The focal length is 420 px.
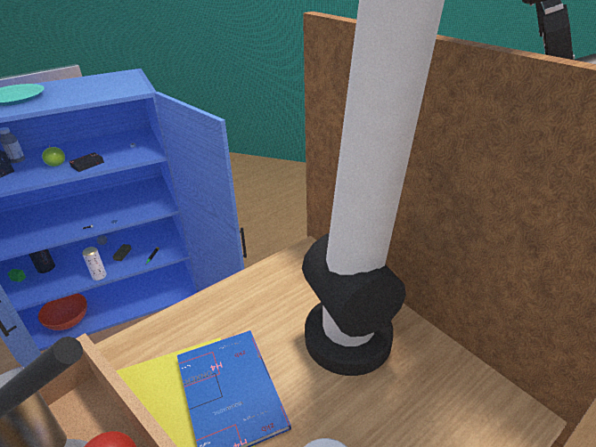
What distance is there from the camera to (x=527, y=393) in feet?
1.972

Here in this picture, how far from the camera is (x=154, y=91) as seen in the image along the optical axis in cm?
139.1

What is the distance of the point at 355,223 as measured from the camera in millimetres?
514

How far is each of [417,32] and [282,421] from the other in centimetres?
49.1

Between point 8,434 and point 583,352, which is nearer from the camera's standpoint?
point 8,434

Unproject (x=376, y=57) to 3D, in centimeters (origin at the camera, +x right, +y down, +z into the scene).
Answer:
(7.6, -16.1, 41.2)

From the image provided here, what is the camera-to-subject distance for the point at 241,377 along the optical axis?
2.037 feet

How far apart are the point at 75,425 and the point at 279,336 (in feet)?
1.018

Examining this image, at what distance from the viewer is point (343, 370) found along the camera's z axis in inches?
24.55

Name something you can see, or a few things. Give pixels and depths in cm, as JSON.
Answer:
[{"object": "book", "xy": [230, 397], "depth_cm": 59.6}]

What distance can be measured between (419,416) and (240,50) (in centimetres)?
254.2

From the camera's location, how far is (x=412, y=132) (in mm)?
464

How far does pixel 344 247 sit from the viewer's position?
53.8 centimetres

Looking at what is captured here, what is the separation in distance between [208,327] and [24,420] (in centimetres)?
31.2

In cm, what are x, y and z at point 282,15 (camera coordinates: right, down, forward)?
(-8.8, -120.5, 246.2)

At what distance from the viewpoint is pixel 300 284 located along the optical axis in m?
0.795
